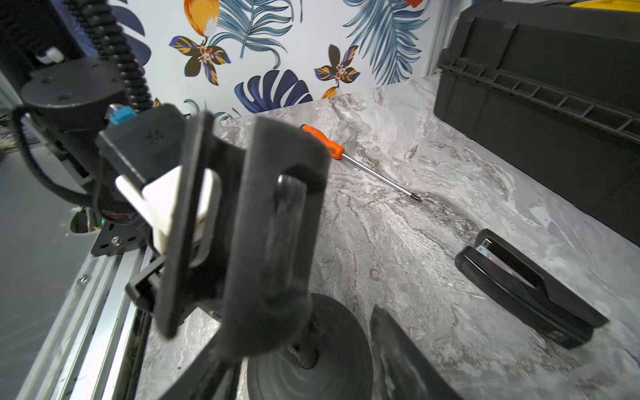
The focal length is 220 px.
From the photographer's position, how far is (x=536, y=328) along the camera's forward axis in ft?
0.671

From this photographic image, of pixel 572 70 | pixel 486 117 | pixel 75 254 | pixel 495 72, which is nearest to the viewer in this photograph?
pixel 572 70

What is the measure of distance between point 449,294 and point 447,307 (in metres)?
0.014

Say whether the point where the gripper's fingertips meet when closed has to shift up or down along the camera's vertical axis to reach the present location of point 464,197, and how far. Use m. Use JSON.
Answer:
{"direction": "up", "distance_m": 0.048}

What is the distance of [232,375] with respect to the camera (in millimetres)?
81

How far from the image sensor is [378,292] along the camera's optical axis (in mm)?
244

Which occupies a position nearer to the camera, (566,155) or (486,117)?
(566,155)

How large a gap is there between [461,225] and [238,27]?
0.593 metres

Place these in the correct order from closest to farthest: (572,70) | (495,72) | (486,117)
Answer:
(572,70) → (495,72) → (486,117)

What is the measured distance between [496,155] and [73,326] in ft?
2.052

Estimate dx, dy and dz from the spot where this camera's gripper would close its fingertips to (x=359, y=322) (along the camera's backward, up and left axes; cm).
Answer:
(-12.9, -6.8, -4.9)

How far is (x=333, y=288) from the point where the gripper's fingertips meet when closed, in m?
0.165

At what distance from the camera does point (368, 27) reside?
598 millimetres

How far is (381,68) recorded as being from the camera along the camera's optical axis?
26.57 inches

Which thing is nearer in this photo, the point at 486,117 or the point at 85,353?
the point at 85,353

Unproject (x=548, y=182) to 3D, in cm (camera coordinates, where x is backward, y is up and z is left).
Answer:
(-31.6, 1.7, -33.8)

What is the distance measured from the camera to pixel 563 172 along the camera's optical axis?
0.967 feet

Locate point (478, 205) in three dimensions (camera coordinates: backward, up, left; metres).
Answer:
(-0.314, -0.012, -0.237)

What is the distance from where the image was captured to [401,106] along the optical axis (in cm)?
53.9

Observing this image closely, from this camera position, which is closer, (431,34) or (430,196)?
(430,196)

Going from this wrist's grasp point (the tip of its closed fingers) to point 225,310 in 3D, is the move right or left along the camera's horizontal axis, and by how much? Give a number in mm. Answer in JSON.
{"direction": "left", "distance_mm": 24}

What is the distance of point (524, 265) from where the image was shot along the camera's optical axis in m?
0.221

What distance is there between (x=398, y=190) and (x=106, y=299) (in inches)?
15.92

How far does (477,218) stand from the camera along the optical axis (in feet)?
0.982

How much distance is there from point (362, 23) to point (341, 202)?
19.92 inches

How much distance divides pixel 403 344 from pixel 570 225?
0.361 m

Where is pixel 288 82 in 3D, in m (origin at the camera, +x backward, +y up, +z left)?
(-0.628, 0.297, 0.061)
